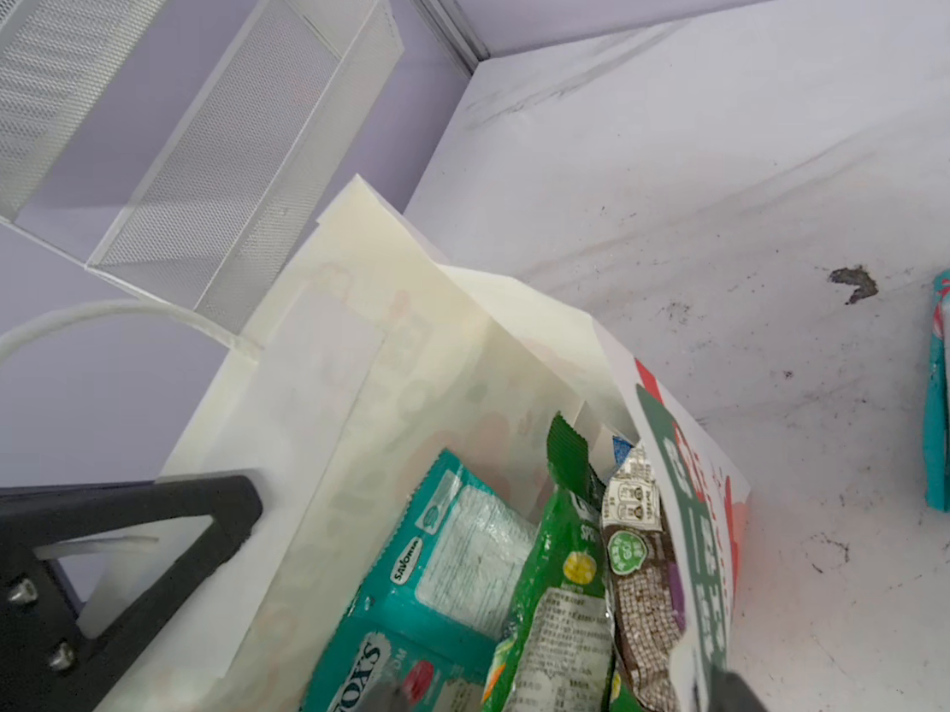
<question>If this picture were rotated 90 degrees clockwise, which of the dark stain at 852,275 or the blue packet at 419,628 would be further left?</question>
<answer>The blue packet</answer>
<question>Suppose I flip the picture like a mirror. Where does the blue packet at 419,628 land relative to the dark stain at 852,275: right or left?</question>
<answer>Right</answer>
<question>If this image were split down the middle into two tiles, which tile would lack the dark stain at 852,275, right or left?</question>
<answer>Left</answer>
